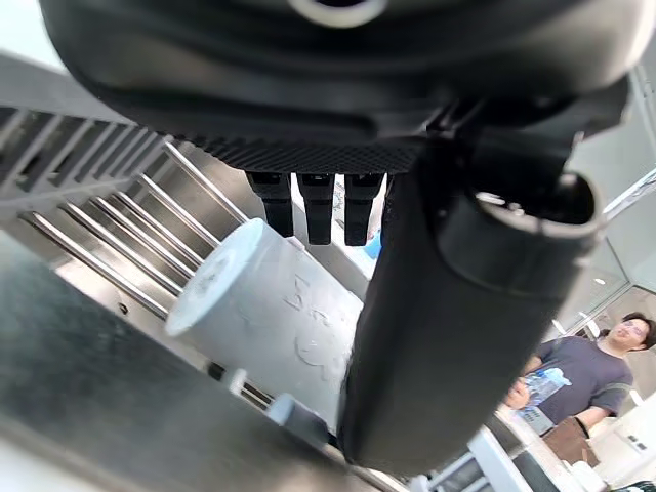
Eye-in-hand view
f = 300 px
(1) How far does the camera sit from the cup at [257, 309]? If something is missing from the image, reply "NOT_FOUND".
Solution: 11 cm
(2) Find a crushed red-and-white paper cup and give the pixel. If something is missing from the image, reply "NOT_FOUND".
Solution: NOT_FOUND
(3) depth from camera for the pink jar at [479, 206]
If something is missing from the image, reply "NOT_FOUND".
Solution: NOT_FOUND
